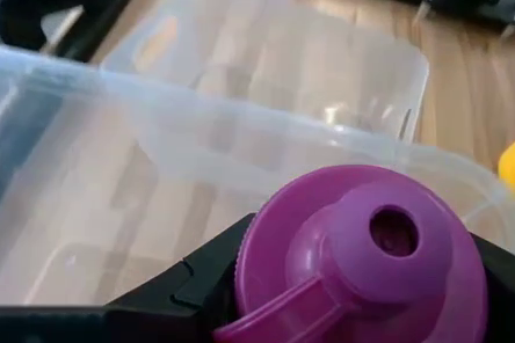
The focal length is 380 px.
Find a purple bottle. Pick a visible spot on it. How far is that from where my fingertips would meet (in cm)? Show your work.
Where the fingertips would meet: at (343, 238), depth: about 11.0 cm
Purple bottle: at (361, 285), depth: about 5.6 cm
Forward = object depth - fingertip depth = 5.6 - 11.0 = -5.4 cm
Right of the fingertips: about -0.2 cm
Down from the fingertips: about -0.2 cm
Straight-line distance = sqrt(forward^2 + right^2 + down^2) = sqrt((-5.4)^2 + (-0.2)^2 + (-0.2)^2) = 5.4 cm
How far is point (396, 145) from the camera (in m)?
0.141
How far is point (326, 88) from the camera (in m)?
0.356
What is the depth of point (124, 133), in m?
0.296
